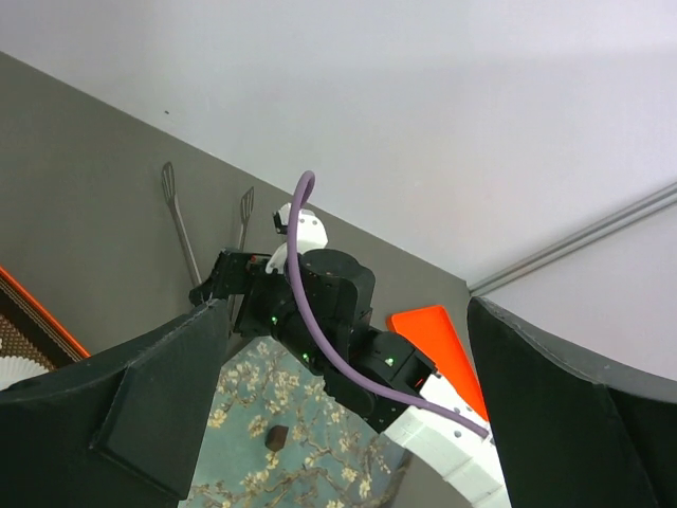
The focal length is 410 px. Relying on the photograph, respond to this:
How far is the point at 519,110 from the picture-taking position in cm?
66.1

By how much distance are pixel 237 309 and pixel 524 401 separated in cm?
42.3

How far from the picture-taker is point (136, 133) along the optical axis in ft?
2.024

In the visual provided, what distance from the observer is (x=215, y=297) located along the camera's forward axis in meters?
0.445

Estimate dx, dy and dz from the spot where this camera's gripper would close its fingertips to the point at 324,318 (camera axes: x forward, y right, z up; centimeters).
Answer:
(22.0, -1.9, -3.7)

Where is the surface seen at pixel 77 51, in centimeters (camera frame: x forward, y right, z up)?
(54.4, -35.5, 27.1)

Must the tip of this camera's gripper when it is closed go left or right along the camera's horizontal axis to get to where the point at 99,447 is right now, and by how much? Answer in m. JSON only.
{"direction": "left", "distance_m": 0.046}

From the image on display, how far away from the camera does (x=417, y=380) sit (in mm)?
375

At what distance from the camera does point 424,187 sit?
799mm

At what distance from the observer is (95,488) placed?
0.075 m

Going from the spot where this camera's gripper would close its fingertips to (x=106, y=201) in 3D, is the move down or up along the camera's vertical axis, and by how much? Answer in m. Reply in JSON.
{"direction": "up", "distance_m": 0.088}

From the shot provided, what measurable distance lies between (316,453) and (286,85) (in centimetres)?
52.1

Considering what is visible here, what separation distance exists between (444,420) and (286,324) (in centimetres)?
17.3

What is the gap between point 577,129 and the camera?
0.699 meters

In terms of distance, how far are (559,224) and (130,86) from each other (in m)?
0.872

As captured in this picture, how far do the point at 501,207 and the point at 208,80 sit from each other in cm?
60.9

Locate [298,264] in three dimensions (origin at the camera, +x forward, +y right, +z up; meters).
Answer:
(0.371, -0.040, -0.008)

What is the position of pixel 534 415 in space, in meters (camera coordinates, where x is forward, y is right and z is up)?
(0.095, 0.044, -0.037)

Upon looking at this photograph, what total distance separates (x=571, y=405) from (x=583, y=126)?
2.472 ft

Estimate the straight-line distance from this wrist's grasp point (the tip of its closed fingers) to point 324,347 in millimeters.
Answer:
204

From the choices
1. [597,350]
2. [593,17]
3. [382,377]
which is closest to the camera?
[382,377]

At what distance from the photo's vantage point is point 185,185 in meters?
0.633

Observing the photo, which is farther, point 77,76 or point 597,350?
point 597,350

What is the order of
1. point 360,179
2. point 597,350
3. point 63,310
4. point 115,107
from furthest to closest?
point 597,350 → point 360,179 → point 115,107 → point 63,310

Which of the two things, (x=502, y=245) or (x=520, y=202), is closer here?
(x=520, y=202)

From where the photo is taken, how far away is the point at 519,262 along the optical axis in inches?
40.60

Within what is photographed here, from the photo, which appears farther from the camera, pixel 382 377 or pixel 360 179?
pixel 360 179
